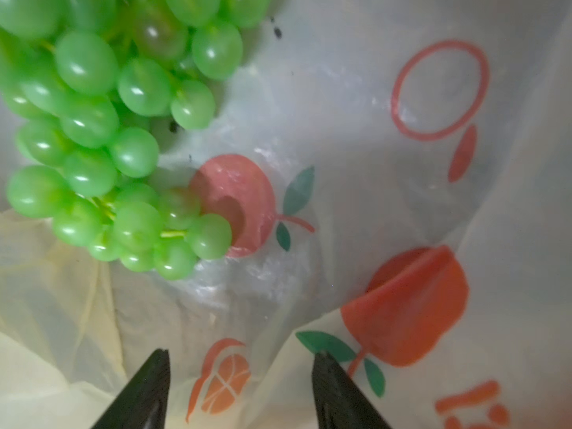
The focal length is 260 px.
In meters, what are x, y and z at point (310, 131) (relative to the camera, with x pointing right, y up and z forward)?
(0.009, 0.031, 0.108)

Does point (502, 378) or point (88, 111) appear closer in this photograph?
point (88, 111)

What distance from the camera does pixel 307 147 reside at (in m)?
0.109

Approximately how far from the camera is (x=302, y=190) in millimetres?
111

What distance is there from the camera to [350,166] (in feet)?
0.355

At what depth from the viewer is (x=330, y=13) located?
0.338 ft

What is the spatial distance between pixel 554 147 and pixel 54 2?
162mm

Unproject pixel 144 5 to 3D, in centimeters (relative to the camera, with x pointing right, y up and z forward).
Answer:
(-4.7, 6.5, 8.0)

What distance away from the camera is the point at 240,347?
12.0 cm

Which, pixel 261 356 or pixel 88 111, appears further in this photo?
pixel 261 356

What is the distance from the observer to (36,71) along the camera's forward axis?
7.5 centimetres

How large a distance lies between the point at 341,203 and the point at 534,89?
6.8 cm

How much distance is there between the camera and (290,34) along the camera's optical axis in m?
0.104

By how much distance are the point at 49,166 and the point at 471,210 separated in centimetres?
16.1

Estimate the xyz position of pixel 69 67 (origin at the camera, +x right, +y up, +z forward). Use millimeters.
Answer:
(-69, 44, 73)

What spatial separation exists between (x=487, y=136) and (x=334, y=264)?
0.219 ft

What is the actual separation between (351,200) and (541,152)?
60mm

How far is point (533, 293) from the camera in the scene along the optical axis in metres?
0.107

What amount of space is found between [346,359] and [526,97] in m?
0.106

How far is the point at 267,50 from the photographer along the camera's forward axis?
10.6 cm
